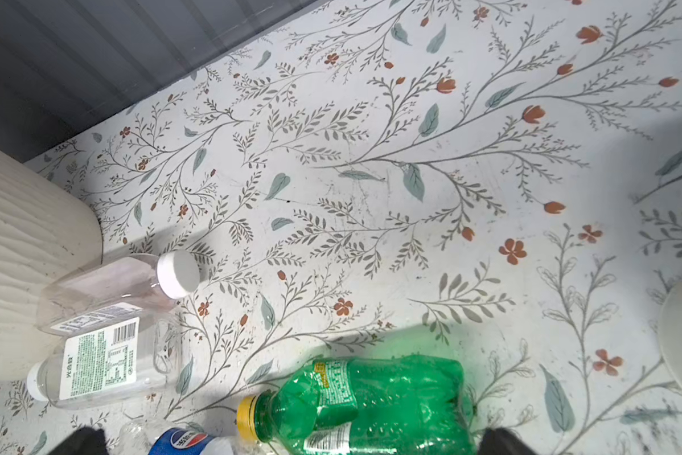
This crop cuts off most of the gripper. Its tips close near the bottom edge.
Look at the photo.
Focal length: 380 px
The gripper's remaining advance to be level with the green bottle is 9.9 cm.
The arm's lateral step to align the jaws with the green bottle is 4.0 cm to the right.
